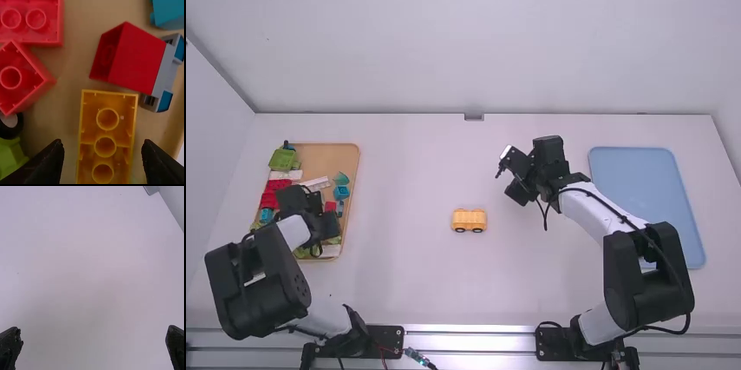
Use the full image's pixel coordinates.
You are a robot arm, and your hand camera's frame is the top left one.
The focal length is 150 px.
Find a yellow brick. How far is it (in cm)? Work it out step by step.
Pixel: (107, 132)
Endpoints: (78, 136), (133, 140)
Span in the image = √((133 − 78)² + (140 − 136)²) = 55 px
Physical span ≈ 3.2 cm
Distance = focal length × physical span / span in the image = 150 × 3.2 / 55 = 8.7 cm
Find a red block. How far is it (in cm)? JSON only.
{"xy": [136, 61], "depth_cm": 8.1}
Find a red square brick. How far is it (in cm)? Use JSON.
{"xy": [12, 78], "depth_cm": 9.2}
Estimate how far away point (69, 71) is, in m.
0.11
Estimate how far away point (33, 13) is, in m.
0.10
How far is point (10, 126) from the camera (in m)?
0.09
